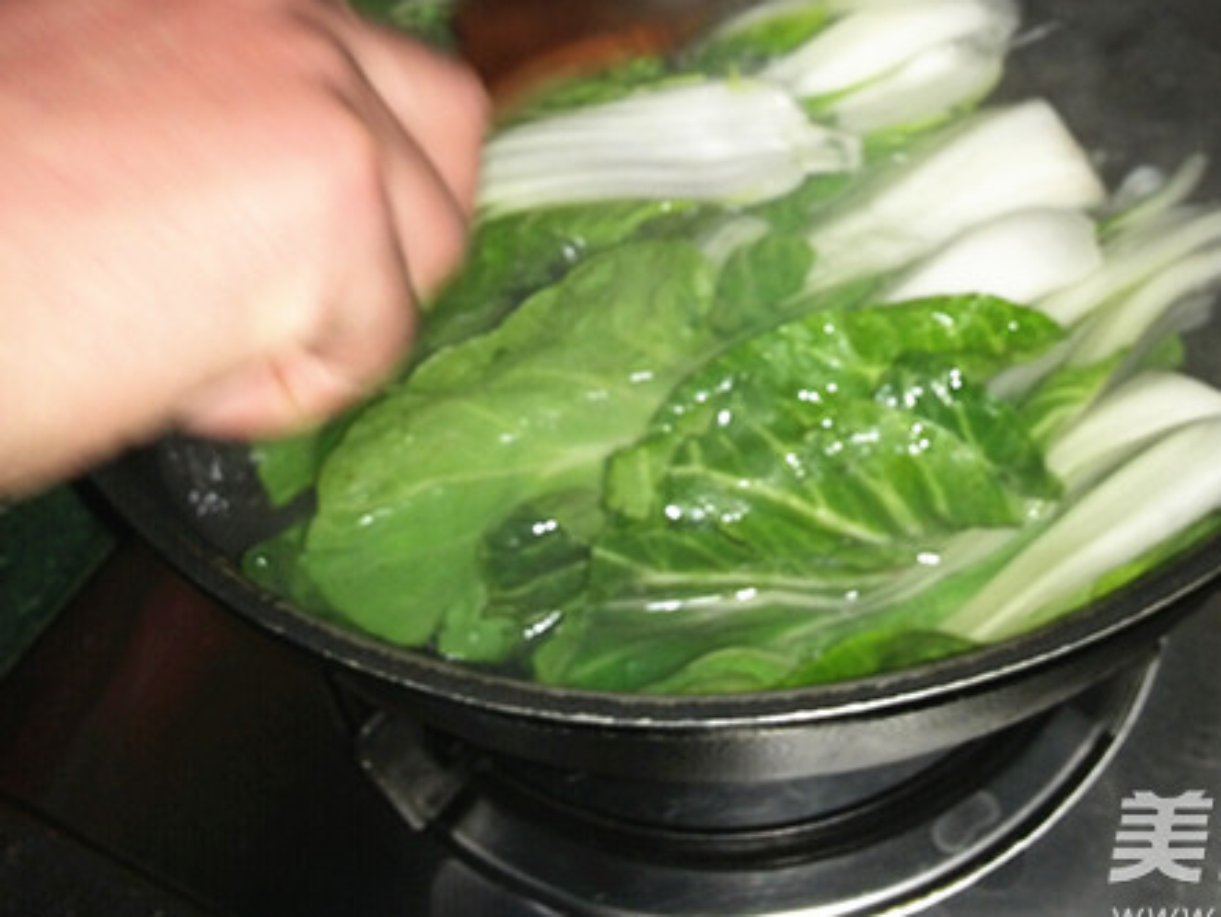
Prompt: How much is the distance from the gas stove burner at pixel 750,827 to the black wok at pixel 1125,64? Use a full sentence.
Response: Taking depth into account, the gas stove burner at pixel 750,827 and the black wok at pixel 1125,64 are 22.1 cm apart.

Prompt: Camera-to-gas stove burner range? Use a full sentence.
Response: Measured from the camera, the gas stove burner is 58.0 cm away.

